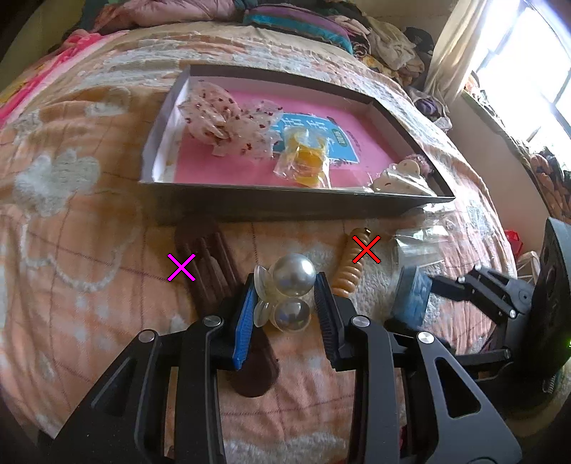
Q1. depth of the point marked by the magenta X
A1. 12.3 centimetres

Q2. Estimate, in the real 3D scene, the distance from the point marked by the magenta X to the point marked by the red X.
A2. 13.2 centimetres

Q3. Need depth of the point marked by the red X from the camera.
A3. 16.0 centimetres

